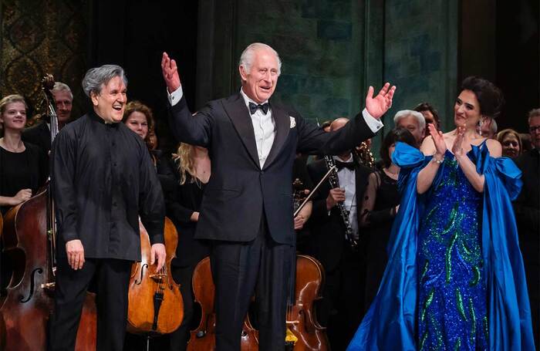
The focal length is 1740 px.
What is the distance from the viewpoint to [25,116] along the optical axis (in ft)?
36.1

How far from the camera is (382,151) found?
433 inches

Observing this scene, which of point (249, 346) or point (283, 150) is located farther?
point (249, 346)

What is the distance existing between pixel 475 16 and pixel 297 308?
561cm

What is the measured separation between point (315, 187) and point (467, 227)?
221 cm

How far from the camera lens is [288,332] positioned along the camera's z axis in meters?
9.81

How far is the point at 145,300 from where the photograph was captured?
9.41 meters

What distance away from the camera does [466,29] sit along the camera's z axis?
48.8 ft

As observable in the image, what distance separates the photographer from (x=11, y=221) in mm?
9070

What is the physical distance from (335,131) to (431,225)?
1.19 metres

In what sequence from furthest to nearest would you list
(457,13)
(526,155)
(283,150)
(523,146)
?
1. (457,13)
2. (523,146)
3. (526,155)
4. (283,150)

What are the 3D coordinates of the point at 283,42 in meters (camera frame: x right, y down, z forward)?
(0.13, -1.29, 16.81)

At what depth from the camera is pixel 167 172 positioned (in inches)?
427

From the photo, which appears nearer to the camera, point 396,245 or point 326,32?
point 396,245

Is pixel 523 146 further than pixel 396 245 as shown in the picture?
Yes

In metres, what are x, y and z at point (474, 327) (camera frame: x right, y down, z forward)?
(0.99, 0.74, 8.43)

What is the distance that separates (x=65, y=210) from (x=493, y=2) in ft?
25.9

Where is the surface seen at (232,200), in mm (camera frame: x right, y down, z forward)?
(-158, 107, 7324)

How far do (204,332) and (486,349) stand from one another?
183 cm

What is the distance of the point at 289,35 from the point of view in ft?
55.4

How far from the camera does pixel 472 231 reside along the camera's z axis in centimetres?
862

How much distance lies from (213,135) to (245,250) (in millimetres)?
559

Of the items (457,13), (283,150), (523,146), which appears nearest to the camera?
(283,150)
